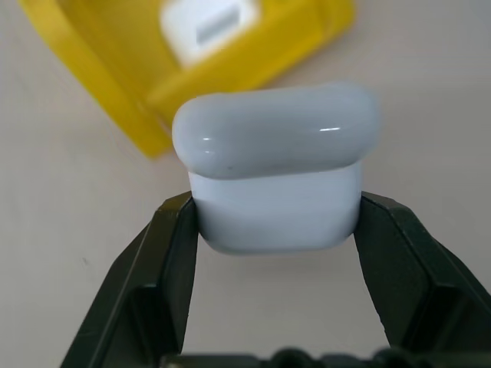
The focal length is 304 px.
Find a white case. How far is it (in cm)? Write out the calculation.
Pixel: (277, 169)
Opposite edges: (188, 178), (359, 163)
Size in pixels = √((359 − 188)² + (178 − 163)²) = 172 px
Real size ≈ 4.7 cm
Depth = focal length × real size ÷ size in pixels = 304 × 4.7 ÷ 172 = 8.3 cm
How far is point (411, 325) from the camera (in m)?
0.066
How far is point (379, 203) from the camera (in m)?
0.082
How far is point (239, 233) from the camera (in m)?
0.087
